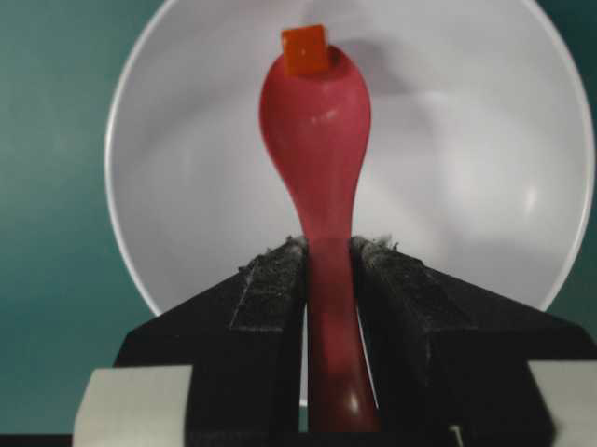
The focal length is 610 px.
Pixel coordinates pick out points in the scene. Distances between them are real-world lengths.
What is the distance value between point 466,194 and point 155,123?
4.49 inches

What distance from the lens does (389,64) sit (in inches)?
9.04

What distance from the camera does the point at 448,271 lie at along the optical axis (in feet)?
0.714

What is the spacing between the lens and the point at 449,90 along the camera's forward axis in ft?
0.730

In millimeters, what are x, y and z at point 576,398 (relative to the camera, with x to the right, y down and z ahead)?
(34, 20, 73)

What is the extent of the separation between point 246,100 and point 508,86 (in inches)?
3.73

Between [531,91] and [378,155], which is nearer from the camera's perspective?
[531,91]

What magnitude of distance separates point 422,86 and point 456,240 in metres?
0.060

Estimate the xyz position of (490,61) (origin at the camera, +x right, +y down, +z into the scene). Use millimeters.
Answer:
(65, -57, 202)

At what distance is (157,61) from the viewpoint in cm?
19.8

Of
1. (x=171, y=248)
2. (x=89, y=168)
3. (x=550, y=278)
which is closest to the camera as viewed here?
(x=550, y=278)

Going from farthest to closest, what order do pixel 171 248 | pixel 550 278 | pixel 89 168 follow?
pixel 89 168, pixel 171 248, pixel 550 278

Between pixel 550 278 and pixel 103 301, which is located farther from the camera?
pixel 103 301

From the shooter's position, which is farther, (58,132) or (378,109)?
(58,132)

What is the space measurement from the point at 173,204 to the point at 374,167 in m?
0.079

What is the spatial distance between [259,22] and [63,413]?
0.656 ft

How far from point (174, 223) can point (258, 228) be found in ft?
0.119

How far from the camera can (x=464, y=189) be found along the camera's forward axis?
223 millimetres

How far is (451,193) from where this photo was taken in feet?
0.743

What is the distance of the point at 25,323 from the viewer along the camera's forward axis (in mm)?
284

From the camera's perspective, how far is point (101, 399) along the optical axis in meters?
0.076

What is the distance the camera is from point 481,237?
0.212 m

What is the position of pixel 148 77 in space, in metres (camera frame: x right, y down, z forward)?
(-0.048, -0.051, 0.199)
